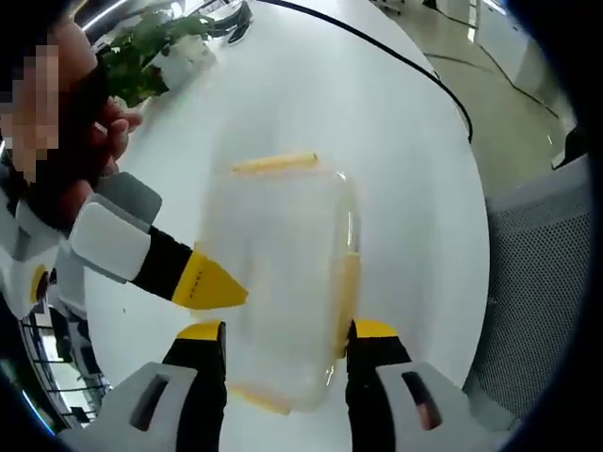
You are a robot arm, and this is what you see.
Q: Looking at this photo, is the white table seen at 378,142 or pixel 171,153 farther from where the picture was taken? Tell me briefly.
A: pixel 171,153
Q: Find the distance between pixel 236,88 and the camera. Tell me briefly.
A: I'd say 28.6 cm.
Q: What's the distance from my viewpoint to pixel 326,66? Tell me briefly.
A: 22.9 cm from the camera.
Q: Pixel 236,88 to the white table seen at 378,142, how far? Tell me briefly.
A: roughly 27.3 cm
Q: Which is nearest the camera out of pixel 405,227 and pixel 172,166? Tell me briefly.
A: Pixel 405,227 is nearer.
